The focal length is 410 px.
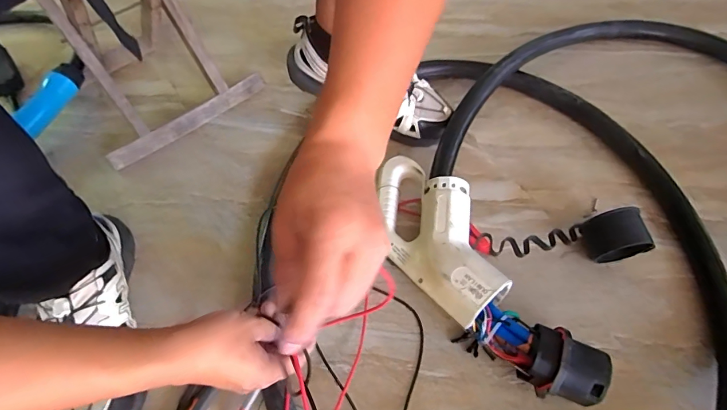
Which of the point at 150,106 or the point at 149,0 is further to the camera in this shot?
the point at 150,106

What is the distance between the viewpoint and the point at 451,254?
480mm

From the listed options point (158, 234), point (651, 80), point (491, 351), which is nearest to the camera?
point (491, 351)

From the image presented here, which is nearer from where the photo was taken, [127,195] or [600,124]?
[127,195]

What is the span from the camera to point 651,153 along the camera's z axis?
2.118 feet

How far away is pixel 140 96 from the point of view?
2.299 feet

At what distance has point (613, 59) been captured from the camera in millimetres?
782

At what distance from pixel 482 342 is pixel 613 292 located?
8.13 inches

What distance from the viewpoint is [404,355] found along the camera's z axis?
0.488 metres

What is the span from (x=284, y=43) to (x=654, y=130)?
2.188ft

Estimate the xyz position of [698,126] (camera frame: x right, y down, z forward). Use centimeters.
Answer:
(55.2, -12.8, 69.0)

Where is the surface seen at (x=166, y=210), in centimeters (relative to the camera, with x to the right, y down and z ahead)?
(-28.6, 0.9, 59.0)

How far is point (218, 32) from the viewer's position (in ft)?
2.613

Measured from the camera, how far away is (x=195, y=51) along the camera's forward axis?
64.6cm

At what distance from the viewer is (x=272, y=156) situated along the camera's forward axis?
2.127ft

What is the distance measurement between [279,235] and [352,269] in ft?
0.178

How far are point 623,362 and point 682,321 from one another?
10.4 centimetres

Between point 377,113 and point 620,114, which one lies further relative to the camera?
point 620,114

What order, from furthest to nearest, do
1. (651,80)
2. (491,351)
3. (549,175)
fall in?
(651,80) > (549,175) > (491,351)

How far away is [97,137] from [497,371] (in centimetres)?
68.2

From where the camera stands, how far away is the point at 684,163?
66.0 cm

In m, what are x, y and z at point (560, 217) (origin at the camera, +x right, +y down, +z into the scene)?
(0.286, 0.020, 0.599)

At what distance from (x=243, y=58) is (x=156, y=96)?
6.60 inches
